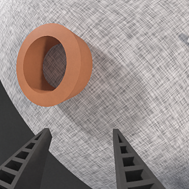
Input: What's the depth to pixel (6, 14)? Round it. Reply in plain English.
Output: The range from the camera to pixel (6, 14) is 0.21 m.
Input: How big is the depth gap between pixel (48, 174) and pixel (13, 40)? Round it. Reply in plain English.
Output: From the camera, pixel (48, 174) is more distant than pixel (13, 40) by 1.20 m.
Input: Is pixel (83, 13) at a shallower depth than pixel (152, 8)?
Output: no
